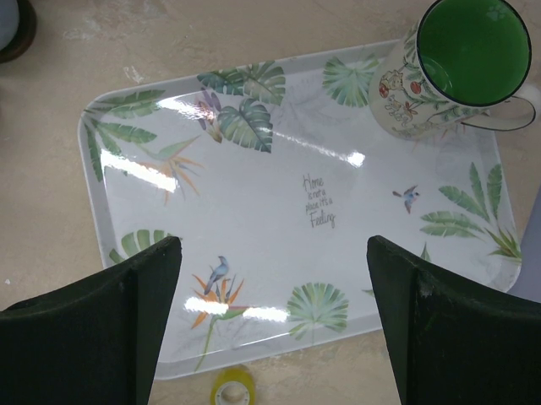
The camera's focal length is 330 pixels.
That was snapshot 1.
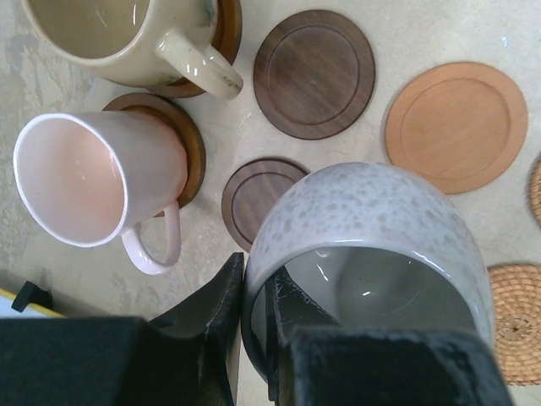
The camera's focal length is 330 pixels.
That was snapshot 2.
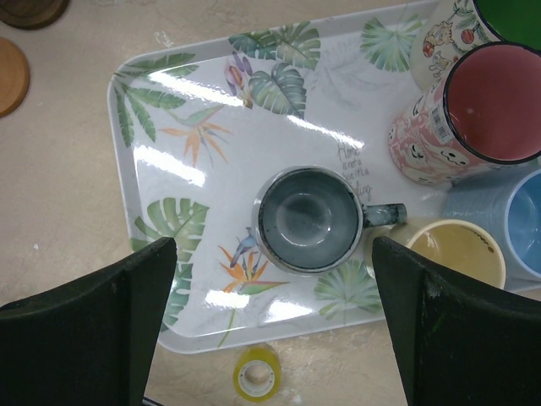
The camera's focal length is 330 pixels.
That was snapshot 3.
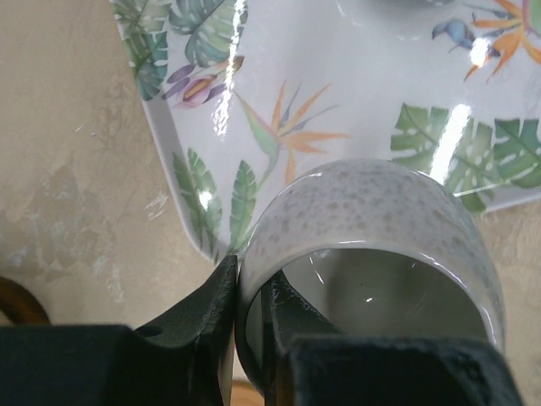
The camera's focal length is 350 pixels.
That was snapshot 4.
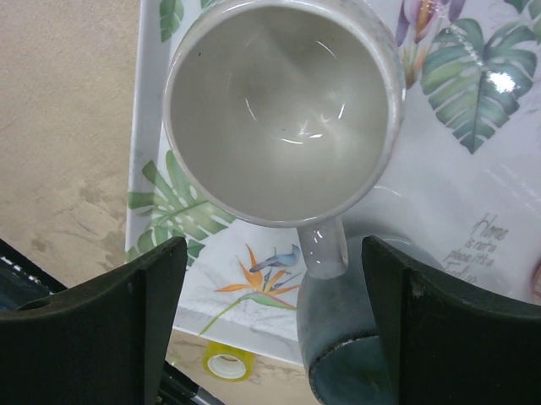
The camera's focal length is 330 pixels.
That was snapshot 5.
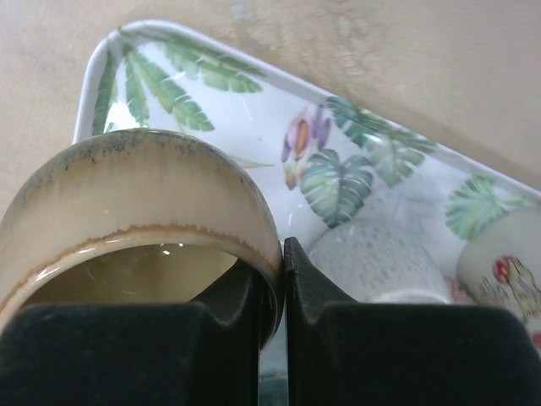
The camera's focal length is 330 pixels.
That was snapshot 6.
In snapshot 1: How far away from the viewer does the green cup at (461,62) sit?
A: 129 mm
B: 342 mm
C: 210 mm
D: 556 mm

B

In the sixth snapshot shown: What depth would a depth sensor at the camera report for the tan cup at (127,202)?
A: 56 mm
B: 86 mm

B

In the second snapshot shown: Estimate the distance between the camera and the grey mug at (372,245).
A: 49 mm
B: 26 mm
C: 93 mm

C

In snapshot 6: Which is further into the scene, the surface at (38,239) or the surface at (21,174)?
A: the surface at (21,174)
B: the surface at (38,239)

A

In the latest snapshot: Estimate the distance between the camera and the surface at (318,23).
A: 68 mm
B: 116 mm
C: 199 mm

C

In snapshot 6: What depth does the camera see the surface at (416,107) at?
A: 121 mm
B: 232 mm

B

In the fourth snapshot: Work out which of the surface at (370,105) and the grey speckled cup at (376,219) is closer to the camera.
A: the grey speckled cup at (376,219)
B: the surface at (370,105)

A

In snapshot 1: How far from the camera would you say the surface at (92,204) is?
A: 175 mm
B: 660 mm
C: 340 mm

C

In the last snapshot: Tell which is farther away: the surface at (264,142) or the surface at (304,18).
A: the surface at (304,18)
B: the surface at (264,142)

B

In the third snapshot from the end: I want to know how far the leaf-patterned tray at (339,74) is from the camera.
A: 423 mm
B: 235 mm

B

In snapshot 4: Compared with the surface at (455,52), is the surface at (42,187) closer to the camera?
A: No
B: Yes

A

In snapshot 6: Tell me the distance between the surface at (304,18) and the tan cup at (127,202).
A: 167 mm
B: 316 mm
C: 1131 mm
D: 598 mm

A

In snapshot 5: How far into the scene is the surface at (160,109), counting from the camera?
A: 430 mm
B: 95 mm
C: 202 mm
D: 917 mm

C

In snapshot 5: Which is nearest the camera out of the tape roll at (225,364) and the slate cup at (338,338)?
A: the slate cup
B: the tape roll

A

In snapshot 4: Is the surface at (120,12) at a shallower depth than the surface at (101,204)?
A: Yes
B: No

A

